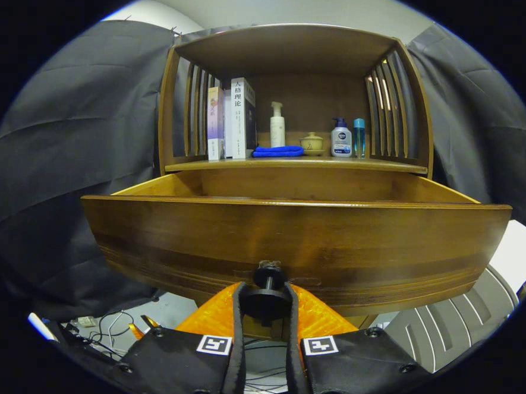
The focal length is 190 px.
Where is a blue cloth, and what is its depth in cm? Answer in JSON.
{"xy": [282, 151], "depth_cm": 48.8}
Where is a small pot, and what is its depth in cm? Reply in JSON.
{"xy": [311, 142], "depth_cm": 52.7}
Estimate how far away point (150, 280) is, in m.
0.184
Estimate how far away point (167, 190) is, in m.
0.344
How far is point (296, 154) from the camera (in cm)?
48.8
